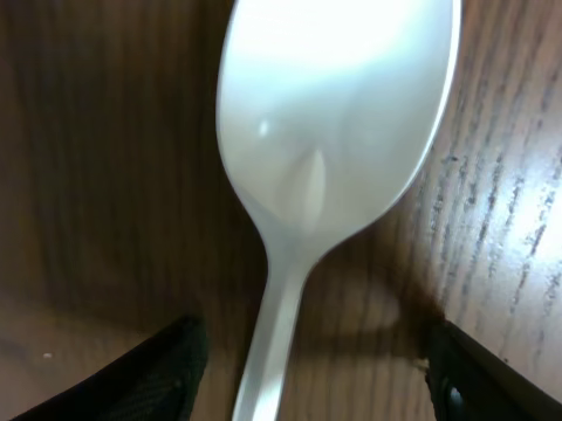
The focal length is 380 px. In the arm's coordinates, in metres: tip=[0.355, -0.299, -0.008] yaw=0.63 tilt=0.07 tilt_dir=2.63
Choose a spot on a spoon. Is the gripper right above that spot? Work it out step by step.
Spoon: at (337, 64)
Spot straight below the gripper: (314, 341)
Offset right in the picture ~ 0.003 m
Offset up in the picture ~ 0.066 m
Picture right, in the arm's axes = (cos(yaw), sin(yaw)) = (cos(0.63), sin(0.63)) = (0.808, 0.589)
Picture up, in the arm's axes = (-sin(yaw), cos(yaw)) = (-0.589, 0.808)
Move = offset right * picture right + offset up * picture up = 0.003 * (0.808, 0.589) + 0.066 * (-0.589, 0.808) = (-0.036, 0.055) m
Goal = tip + move = (0.355, -0.299) + (-0.036, 0.055) = (0.319, -0.244) m
Length of the move = sqrt((-0.036)**2 + 0.055**2) = 0.066 m
Lined up (within 0.02 m)? 0.066 >= 0.02, so no
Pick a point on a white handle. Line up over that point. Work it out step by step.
White handle: at (260, 392)
Spot straight below the gripper: (314, 341)
Offset right in the picture ~ -0.015 m
Offset up in the picture ~ -0.017 m
Picture right, in the arm's axes = (cos(yaw), sin(yaw)) = (cos(0.63), sin(0.63)) = (0.808, 0.589)
Picture up, in the arm's axes = (-sin(yaw), cos(yaw)) = (-0.589, 0.808)
Move = offset right * picture right + offset up * picture up = -0.015 * (0.808, 0.589) + (-0.017) * (-0.589, 0.808) = (-0.002, -0.023) m
Goal = tip + move = (0.355, -0.299) + (-0.002, -0.023) = (0.353, -0.322) m
Length of the move = sqrt((-0.002)**2 + (-0.023)**2) = 0.023 m
Lined up already (within 0.02 m)? 0.023 >= 0.02, so no
